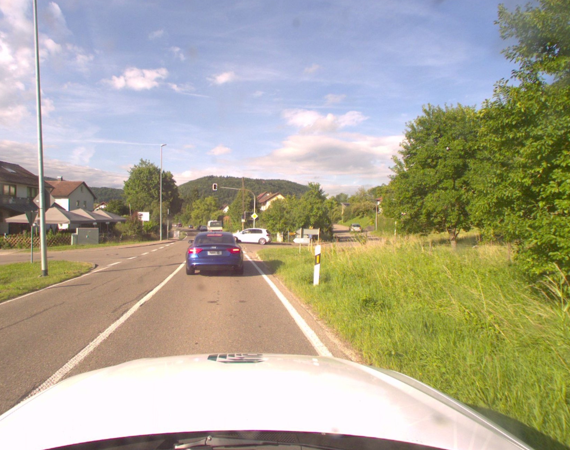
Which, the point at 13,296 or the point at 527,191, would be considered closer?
the point at 527,191

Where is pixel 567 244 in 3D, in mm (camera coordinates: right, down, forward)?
(4060, 278, 5721)

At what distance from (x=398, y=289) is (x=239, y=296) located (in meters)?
3.33

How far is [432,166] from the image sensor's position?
66.6ft

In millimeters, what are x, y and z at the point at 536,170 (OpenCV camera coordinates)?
(3912, -850, 6120)

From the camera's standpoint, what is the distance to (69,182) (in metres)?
54.1

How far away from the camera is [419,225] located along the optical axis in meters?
21.5

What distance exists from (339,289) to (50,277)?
350 inches

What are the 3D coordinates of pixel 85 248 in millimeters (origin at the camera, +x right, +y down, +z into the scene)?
(-16493, 1895, 25389)

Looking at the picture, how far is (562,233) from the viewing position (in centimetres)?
526

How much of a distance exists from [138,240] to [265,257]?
77.8 feet

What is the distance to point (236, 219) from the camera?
209 feet

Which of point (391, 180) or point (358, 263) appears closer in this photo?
point (358, 263)

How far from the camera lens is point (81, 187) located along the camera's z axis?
54788 millimetres

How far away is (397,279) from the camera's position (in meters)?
7.72

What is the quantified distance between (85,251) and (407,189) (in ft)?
74.5

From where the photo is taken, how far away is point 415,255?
13.4 metres

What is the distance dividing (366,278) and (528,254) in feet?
12.8

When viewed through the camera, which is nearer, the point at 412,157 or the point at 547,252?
the point at 547,252

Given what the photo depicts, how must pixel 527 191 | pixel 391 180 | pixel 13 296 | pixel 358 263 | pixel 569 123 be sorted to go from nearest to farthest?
pixel 569 123 → pixel 527 191 → pixel 13 296 → pixel 358 263 → pixel 391 180

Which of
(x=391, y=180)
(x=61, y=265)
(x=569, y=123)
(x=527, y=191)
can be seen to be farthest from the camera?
(x=391, y=180)

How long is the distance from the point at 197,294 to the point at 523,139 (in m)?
6.46

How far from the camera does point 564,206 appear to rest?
5604mm
